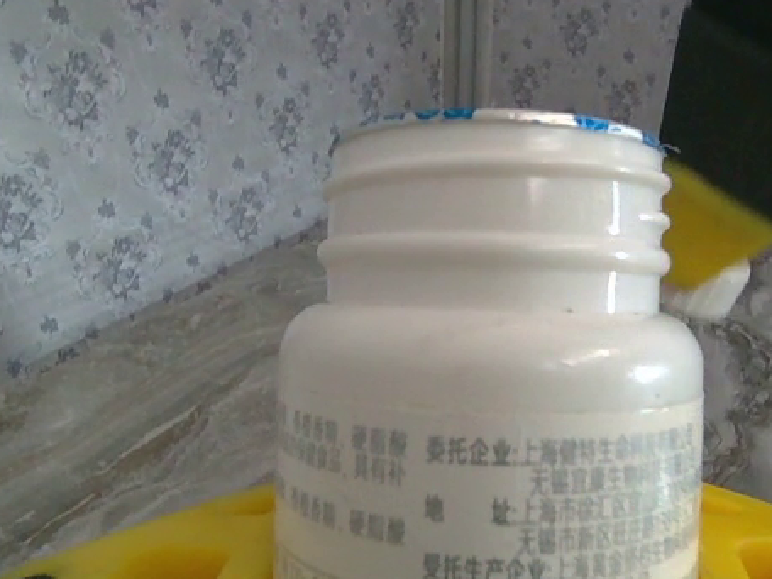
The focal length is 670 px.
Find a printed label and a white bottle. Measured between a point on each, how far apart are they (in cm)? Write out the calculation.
Printed label: at (449, 540), depth ≈ 4.9 cm
White bottle: at (490, 390), depth ≈ 5.0 cm
Gap across the image ≈ 1.2 cm
Depth gap = 5.0 - 4.9 = 0.1 cm
Straight-line distance = sqrt(gap across the image^2 + depth gap^2) = sqrt(1.2^2 + 0.1^2) = 1.2 cm
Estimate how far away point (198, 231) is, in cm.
53.1
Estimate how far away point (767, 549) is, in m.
0.067
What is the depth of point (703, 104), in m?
0.158
